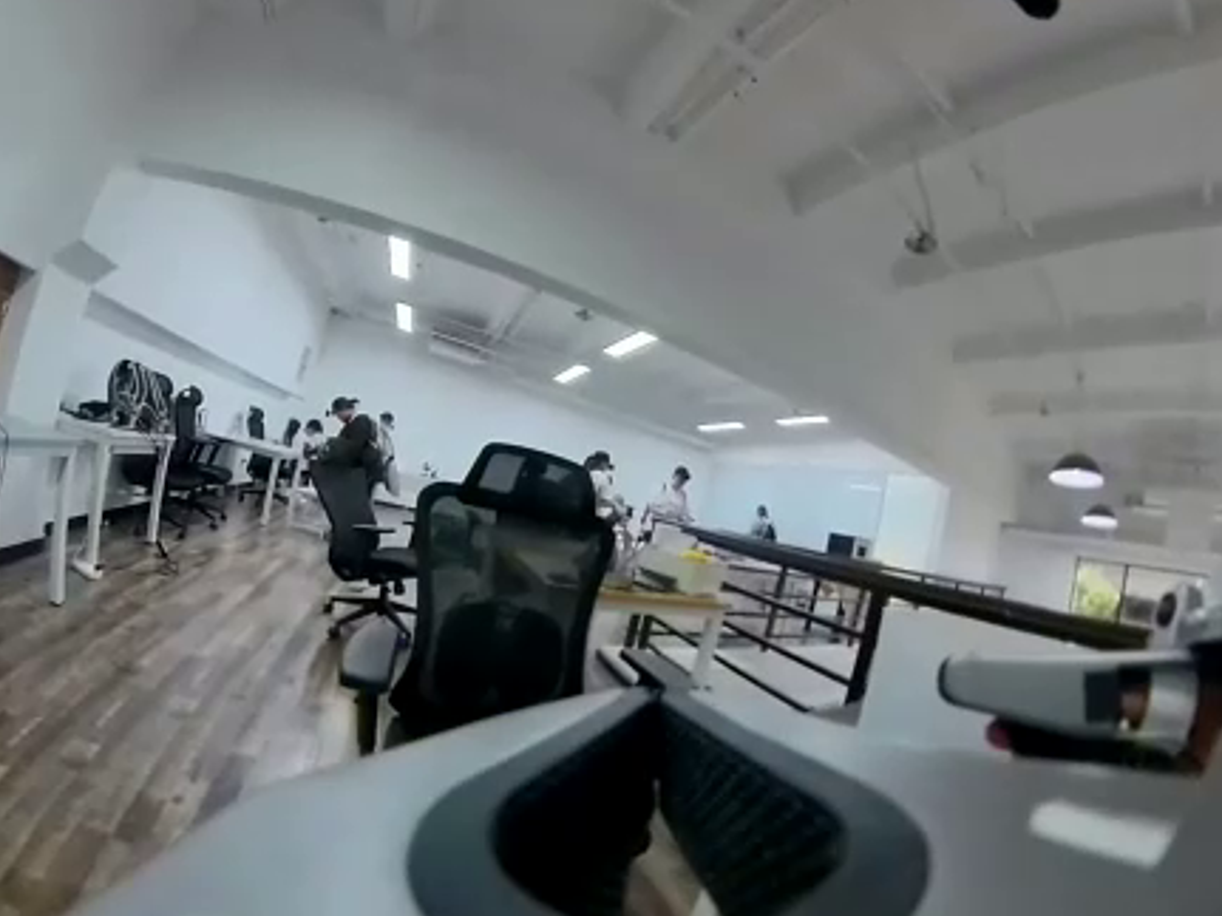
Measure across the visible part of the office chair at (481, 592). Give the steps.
True size ~ 45.5 cm
Endpoints: (417, 584), (594, 608)
Apparent size = sqrt((594 - 417)**2 + (608 - 584)**2) = 179 px
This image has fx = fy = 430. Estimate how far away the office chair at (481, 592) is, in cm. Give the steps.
Distance = focal length * true size / apparent size = 430 * 45.5 / 179 = 109.3 cm
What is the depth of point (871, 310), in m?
3.60
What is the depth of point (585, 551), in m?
1.15
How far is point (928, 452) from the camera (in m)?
4.26
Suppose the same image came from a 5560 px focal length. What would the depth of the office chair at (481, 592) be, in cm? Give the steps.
Distance = focal length * true size / apparent size = 5560 * 45.5 / 179 = 1413.3 cm
